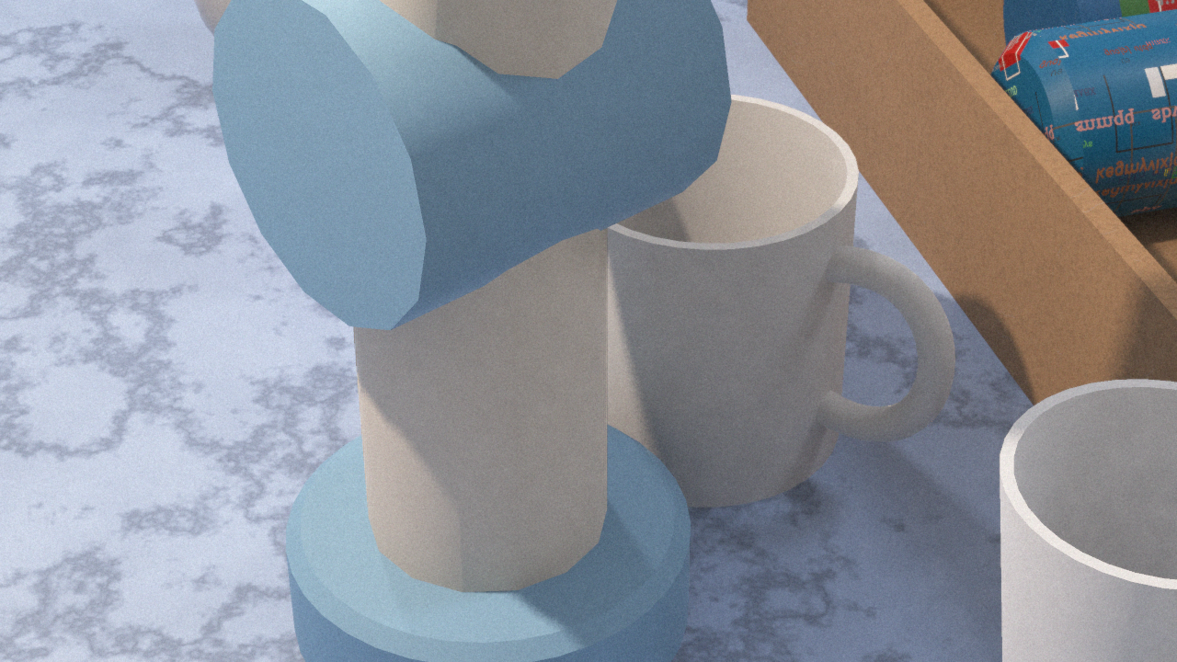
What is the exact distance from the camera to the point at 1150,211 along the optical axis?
2.444 feet

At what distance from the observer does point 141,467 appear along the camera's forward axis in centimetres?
64.3

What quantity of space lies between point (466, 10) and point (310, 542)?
6.63 inches

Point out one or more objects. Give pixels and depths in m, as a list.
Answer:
- mug (757, 315): 0.591 m

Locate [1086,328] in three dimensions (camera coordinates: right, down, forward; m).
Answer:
(0.138, -0.001, 0.621)

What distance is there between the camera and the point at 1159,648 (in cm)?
46.7

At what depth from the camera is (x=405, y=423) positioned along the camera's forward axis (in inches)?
20.58

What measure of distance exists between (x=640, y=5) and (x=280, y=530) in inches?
8.27

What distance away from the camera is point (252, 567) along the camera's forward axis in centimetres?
60.7

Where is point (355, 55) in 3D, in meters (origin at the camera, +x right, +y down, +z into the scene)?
(-0.047, -0.055, 0.448)

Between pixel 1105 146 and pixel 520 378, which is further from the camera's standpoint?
pixel 1105 146

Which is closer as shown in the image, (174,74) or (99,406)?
(99,406)

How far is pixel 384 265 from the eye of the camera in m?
0.472

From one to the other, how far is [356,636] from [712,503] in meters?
0.128

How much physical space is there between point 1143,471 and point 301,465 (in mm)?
244

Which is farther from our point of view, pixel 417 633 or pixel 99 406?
pixel 99 406

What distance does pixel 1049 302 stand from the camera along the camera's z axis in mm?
641

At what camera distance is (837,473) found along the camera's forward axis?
63.9 centimetres
